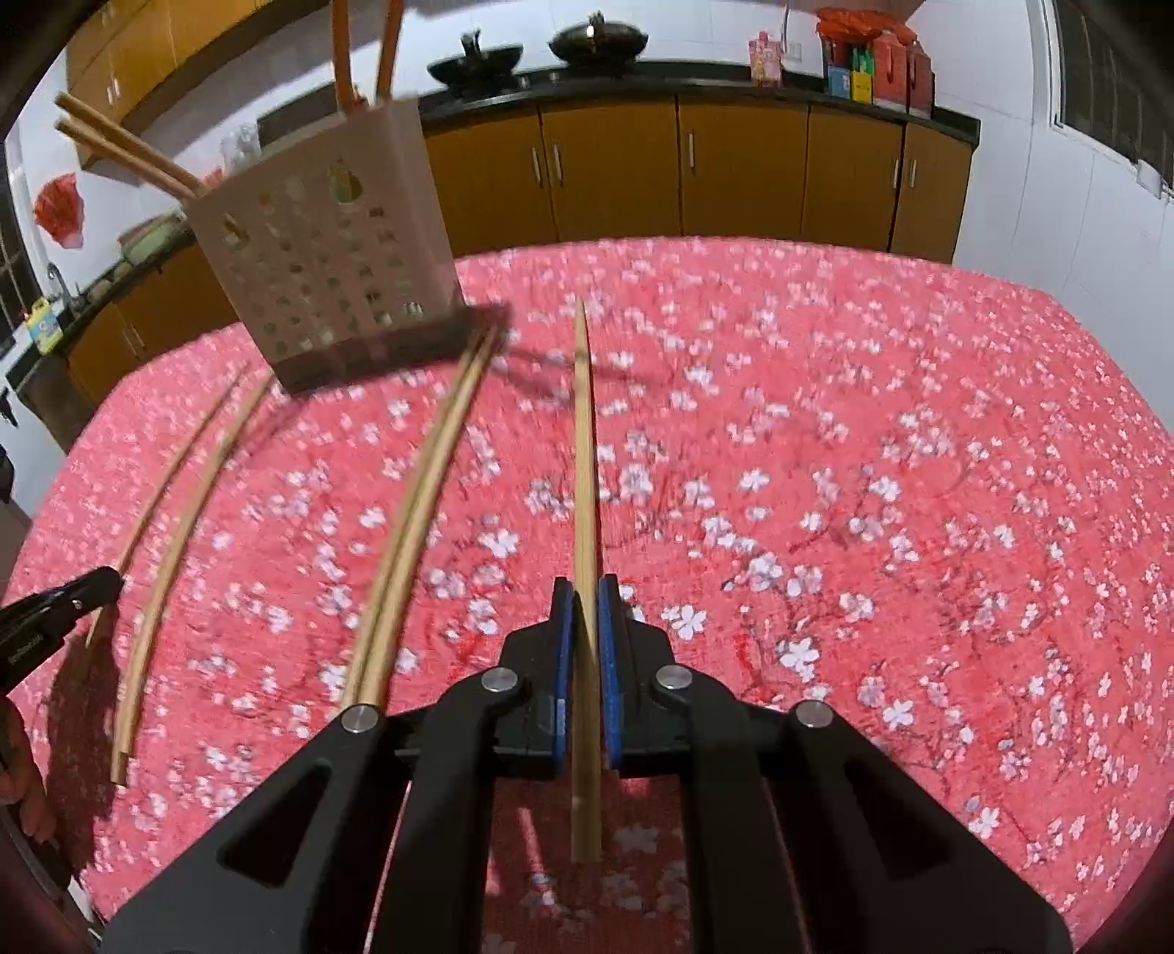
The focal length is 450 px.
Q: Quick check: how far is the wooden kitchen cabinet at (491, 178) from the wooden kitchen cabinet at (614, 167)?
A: Just about 35.0 centimetres.
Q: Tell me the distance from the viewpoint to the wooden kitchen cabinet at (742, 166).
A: Its depth is about 105.5 centimetres.
